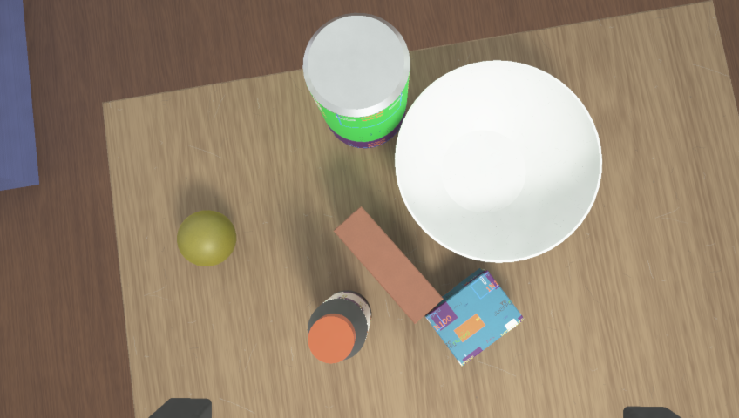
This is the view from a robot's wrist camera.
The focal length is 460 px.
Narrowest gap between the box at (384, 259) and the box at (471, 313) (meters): 0.006
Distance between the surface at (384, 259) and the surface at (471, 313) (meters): 0.087
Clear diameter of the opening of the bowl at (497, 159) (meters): 0.154
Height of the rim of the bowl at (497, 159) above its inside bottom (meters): 0.055
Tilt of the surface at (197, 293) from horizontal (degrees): 0
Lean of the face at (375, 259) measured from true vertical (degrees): 90
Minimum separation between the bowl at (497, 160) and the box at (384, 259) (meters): 0.023
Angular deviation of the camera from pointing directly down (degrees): 5
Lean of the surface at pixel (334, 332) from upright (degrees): 90
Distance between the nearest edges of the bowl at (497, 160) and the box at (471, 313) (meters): 0.013
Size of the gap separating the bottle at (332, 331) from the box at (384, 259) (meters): 0.023
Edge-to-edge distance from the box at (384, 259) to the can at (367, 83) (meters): 0.057
